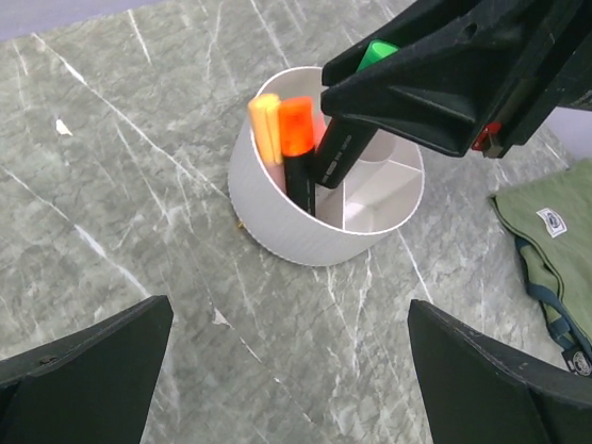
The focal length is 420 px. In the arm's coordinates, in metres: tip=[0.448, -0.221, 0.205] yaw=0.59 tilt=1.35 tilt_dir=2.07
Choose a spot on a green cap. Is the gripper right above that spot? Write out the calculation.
Green cap: pixel (378, 50)
Going straight down, the gripper lands at: (199, 383)
Error right in the picture ≈ 0.035 m
Error up in the picture ≈ 0.132 m
Picture right, in the arm's axes = (cos(yaw), sin(yaw)) = (cos(0.59), sin(0.59)) = (0.831, 0.556)
Picture up, in the arm's axes = (-sin(yaw), cos(yaw)) = (-0.556, 0.831)
Move = error right × picture right + error up × picture up = 0.035 × (0.831, 0.556) + 0.132 × (-0.556, 0.831) = (-0.044, 0.129) m
Goal = tip + move = (0.448, -0.221) + (-0.044, 0.129) = (0.404, -0.092) m
Distance to move = √((-0.044)² + 0.129²) = 0.136 m
Lined up (within 0.02 m)? 0.136 ≥ 0.02, so no
